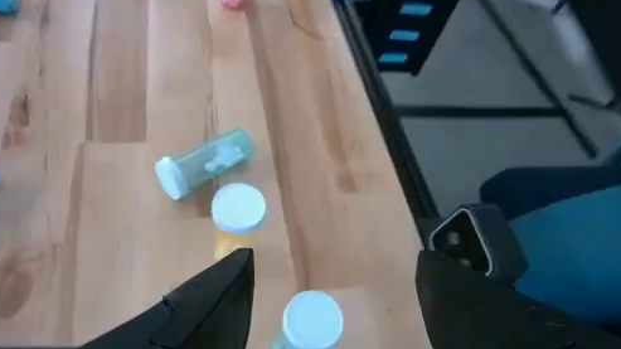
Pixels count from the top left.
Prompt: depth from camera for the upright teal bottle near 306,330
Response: approximately 6.7 inches

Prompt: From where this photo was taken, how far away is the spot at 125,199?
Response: approximately 10.1 inches

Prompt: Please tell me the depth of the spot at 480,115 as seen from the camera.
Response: approximately 69.1 inches

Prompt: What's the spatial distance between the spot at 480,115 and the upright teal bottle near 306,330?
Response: approximately 69.7 inches

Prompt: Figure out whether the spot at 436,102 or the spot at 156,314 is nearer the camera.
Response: the spot at 156,314

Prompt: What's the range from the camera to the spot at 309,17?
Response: approximately 16.4 inches

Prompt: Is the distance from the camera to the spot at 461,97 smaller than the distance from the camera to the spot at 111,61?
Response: no

